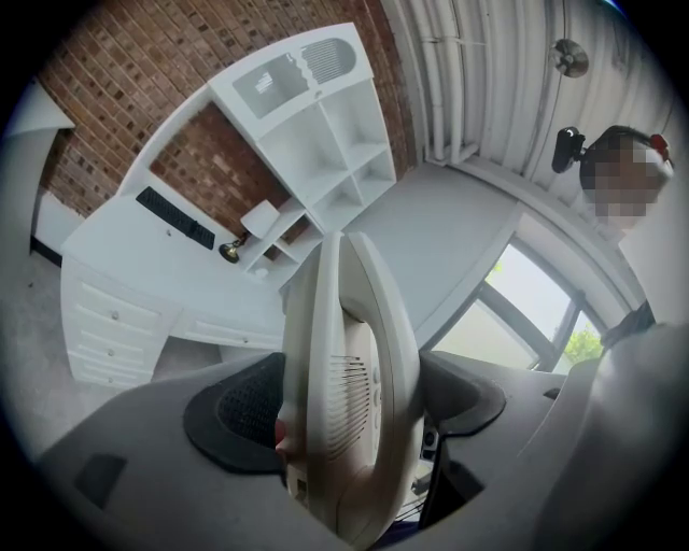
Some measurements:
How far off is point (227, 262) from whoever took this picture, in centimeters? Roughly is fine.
75 cm
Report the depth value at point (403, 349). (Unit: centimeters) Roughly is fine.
7 cm
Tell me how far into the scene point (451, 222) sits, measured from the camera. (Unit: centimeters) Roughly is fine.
113 cm
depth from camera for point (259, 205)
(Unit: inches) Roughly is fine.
29 in
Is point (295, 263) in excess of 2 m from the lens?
nope
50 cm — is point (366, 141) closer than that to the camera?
nope
